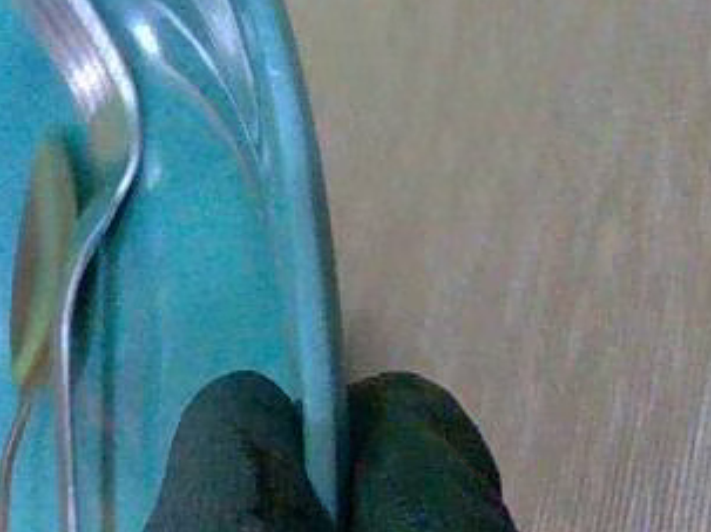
Tell me how far into the scene the spot at (388, 94) sits, measured from the camera. Approx. 23.0 cm.
Range to the spot at (550, 223)? Approx. 18.7 cm.
Need the farther of the spot at (57, 19) and the spot at (634, 530) from the camera. The spot at (57, 19).
